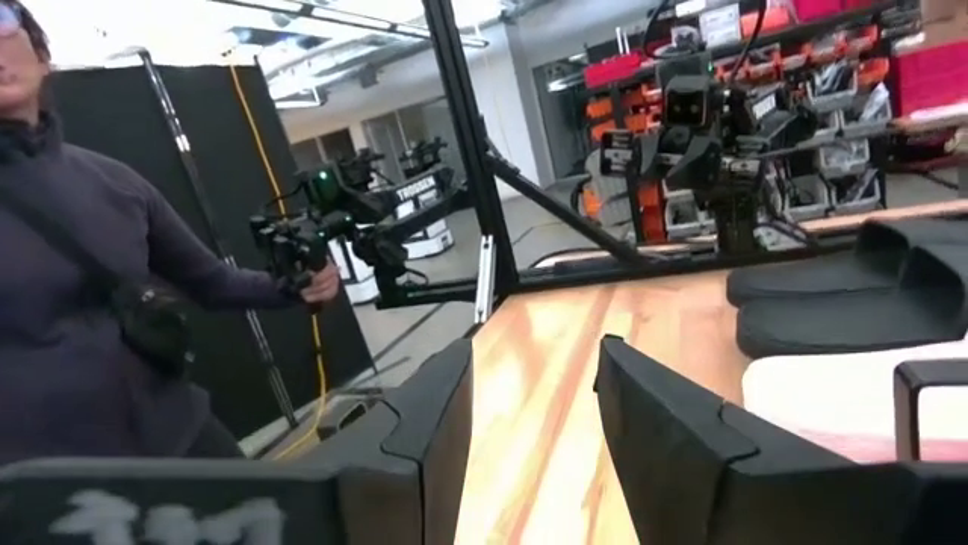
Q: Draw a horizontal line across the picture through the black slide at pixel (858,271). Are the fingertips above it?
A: No.
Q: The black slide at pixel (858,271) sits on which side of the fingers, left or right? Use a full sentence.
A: To bring the tool in line with the black slide at pixel (858,271), nudge it right.
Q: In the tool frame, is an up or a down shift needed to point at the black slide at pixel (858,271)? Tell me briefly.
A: Go down.
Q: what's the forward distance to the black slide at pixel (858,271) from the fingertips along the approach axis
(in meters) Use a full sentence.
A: The axial distance from the jaws to the black slide at pixel (858,271) is 0.281 m.
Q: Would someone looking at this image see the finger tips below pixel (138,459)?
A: No.
